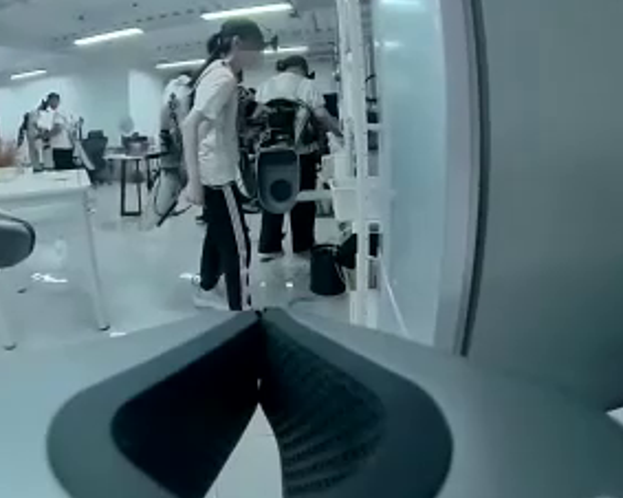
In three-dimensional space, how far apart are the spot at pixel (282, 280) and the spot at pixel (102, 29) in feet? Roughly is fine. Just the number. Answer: 12
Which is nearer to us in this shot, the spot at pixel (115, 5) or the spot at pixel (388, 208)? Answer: spot at pixel (388, 208)
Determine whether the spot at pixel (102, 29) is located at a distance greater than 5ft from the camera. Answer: Yep
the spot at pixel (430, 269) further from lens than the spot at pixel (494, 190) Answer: Yep
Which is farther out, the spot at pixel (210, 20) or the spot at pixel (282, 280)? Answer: spot at pixel (210, 20)
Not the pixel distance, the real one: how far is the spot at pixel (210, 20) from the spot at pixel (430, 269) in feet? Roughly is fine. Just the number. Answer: 13
